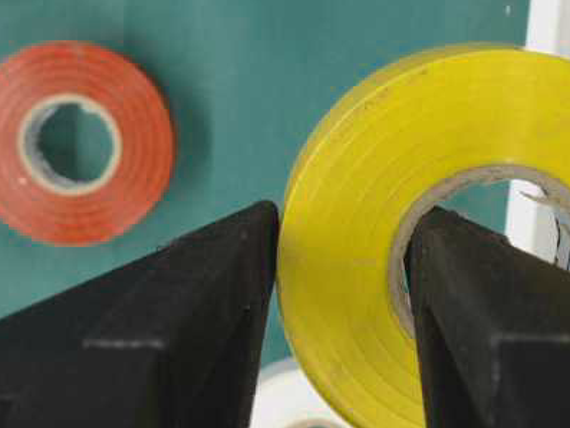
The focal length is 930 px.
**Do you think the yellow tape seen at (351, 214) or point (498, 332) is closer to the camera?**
point (498, 332)

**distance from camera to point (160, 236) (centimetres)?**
35.9

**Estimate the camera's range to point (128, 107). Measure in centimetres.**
33.3

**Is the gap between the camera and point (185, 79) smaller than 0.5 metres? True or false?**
true

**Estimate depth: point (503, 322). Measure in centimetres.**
9.3

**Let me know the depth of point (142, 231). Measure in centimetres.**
35.8

